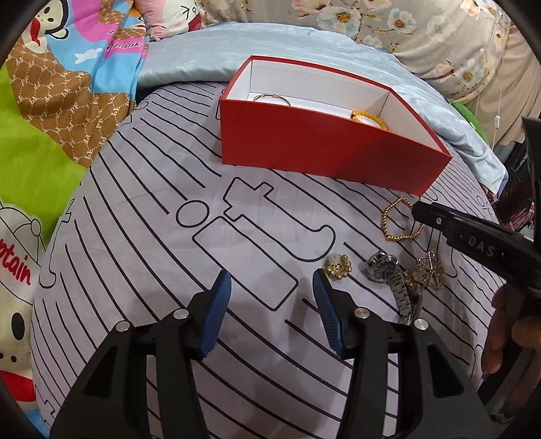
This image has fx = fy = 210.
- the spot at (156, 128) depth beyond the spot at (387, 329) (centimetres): 14.0
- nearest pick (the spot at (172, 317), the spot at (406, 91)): spot at (172, 317)
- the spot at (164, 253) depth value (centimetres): 13.1
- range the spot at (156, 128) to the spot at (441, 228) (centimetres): 31.0
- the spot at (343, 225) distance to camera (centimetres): 16.3
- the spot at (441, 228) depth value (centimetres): 12.6
